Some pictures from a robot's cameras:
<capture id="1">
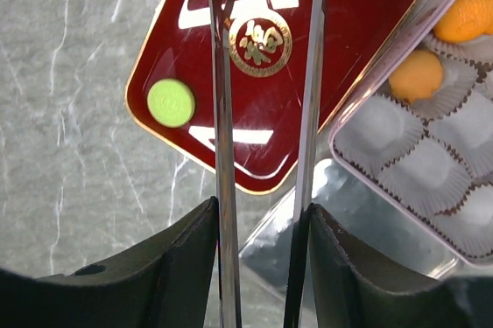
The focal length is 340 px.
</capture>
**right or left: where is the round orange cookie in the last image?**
Right

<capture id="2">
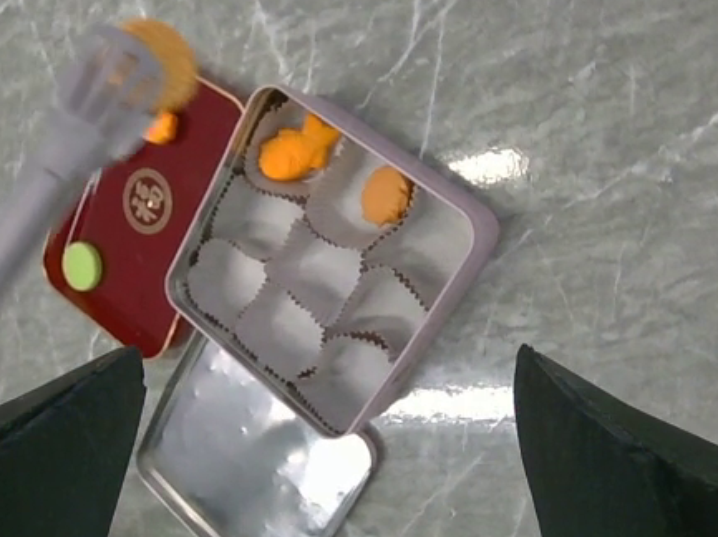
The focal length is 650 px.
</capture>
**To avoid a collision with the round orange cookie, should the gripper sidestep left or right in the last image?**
Right

